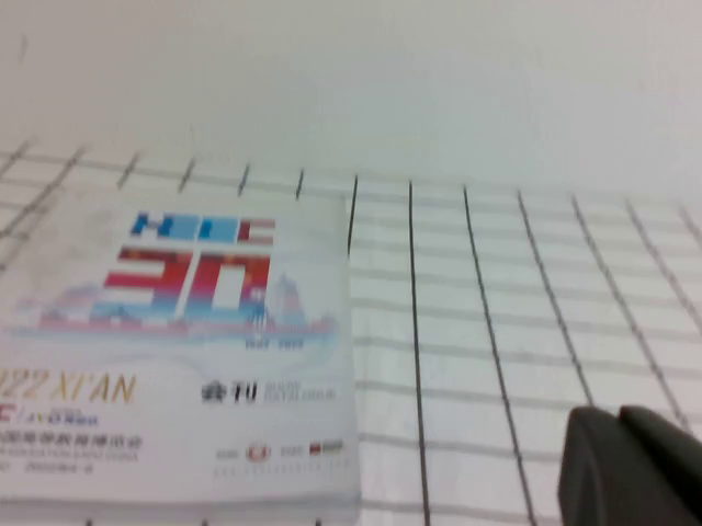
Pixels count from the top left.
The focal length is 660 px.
Can you tell how far the book at column 177, row 351 is from the camera?
A. 0.171 meters
B. 0.355 meters
B. 0.355 meters
Which would the camera see as farther away: the point at column 132, row 21 or the point at column 372, row 450?
A. the point at column 132, row 21
B. the point at column 372, row 450
A. the point at column 132, row 21
What depth would a depth sensor at the camera report for the point at column 226, row 137?
A. 1.184 meters
B. 2.447 meters
C. 0.573 meters
D. 5.060 meters
C. 0.573 meters
How far apart are the point at column 132, row 21 and the book at column 177, row 351 in real space, point to point?
A. 0.171 meters
B. 0.297 meters
B. 0.297 meters
what depth is the point at column 501, row 204 at
A. 2.087 meters
B. 1.089 meters
C. 4.002 meters
D. 0.568 meters
D. 0.568 meters
The point at column 478, row 498 and the point at column 679, row 298: how much farther off is the second one?
A. 0.166 meters
B. 0.047 meters
C. 0.088 meters
D. 0.312 meters
A. 0.166 meters
From the viewpoint of this shot, is the point at column 298, row 68 under 0.3 meters away?
A. No
B. Yes
A. No
